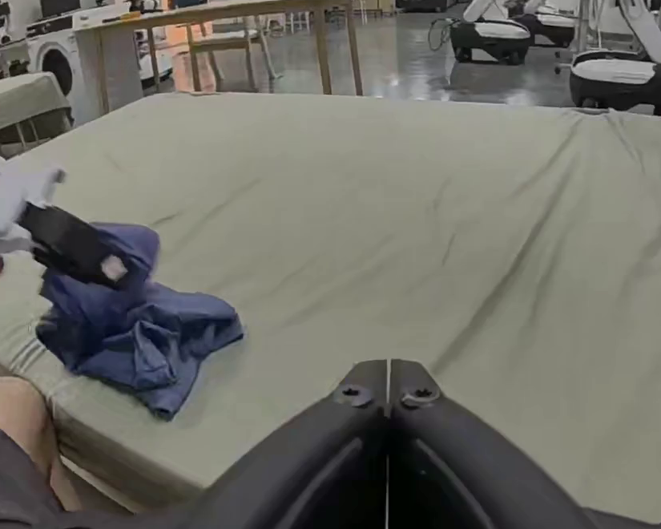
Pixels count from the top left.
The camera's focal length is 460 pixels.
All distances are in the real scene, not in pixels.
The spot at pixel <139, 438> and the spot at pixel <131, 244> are 0.19 meters apart.
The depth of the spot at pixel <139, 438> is 0.40 meters.
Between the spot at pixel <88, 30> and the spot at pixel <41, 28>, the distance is 0.48 meters.
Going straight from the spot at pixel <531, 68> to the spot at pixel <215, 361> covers 3.81 meters.
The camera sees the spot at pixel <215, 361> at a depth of 0.48 meters.
